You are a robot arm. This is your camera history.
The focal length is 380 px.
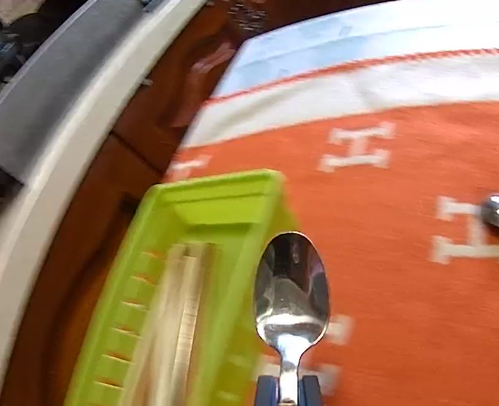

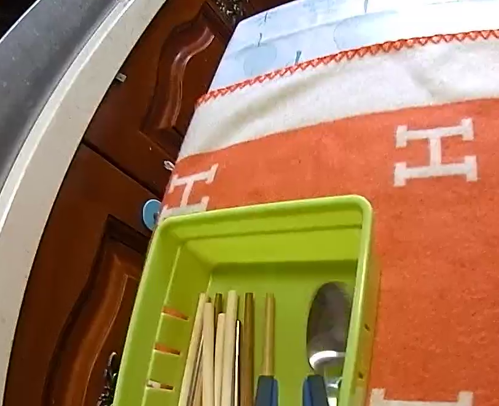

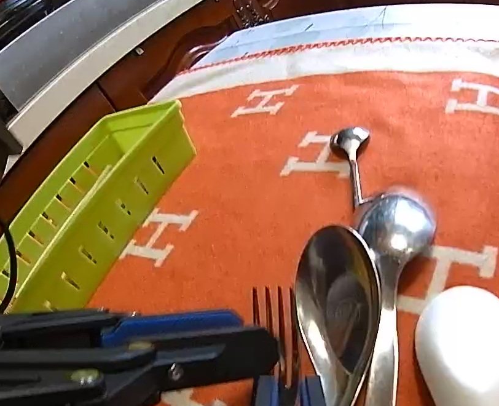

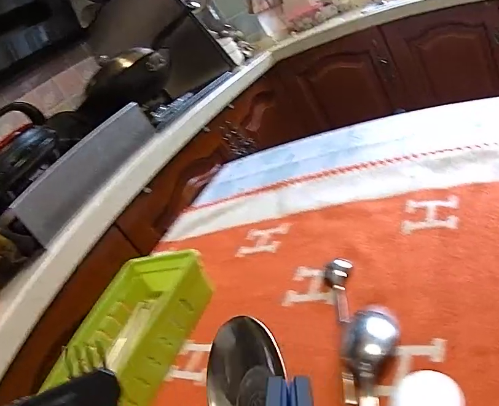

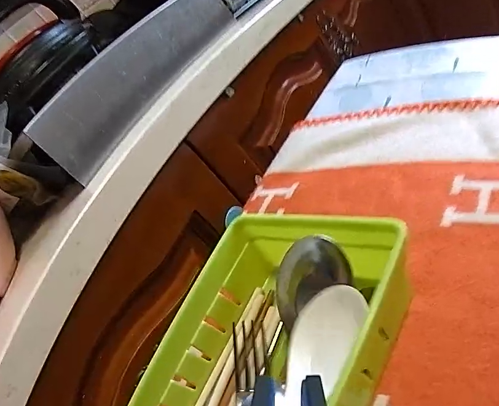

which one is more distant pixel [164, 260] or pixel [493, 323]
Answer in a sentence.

I'd go with pixel [164, 260].

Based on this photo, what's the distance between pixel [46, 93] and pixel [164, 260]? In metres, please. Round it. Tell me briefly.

~0.30 m

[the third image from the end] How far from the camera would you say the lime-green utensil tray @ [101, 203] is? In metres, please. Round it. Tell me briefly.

Close to 0.23 m.

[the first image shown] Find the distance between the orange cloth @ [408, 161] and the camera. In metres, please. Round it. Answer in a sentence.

The camera is 0.23 m from the orange cloth @ [408, 161].

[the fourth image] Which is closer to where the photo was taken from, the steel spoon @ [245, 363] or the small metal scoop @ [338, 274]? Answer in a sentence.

The steel spoon is nearer the lens.

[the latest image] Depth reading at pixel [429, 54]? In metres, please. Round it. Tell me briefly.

Close to 0.37 m.

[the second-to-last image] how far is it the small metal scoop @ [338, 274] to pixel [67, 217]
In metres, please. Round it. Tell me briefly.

Roughly 0.46 m.

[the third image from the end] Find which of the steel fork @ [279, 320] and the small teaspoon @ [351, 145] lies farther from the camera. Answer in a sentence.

The small teaspoon is farther.

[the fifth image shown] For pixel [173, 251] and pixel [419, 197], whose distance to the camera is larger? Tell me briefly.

Probably pixel [173, 251].

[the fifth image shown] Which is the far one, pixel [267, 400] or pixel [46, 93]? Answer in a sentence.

It's pixel [46, 93].

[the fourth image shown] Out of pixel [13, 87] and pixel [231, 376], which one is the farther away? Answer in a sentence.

That's pixel [13, 87].

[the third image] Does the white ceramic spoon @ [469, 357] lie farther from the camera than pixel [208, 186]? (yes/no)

no

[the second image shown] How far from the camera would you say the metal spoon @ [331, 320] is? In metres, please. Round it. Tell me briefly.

0.16 m or so.

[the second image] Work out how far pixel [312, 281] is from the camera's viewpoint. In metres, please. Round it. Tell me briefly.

Approximately 0.19 m.

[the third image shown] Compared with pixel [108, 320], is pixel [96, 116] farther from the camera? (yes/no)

yes

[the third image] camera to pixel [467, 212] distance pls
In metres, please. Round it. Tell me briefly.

Roughly 0.16 m from the viewpoint.

